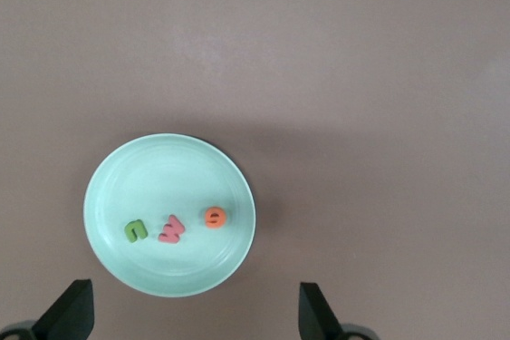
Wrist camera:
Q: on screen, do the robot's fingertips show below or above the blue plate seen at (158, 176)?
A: below
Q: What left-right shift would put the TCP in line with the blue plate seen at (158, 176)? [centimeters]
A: 6.2 left
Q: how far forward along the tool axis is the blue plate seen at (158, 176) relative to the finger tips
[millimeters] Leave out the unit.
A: 256
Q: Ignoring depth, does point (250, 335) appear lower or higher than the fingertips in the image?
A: lower
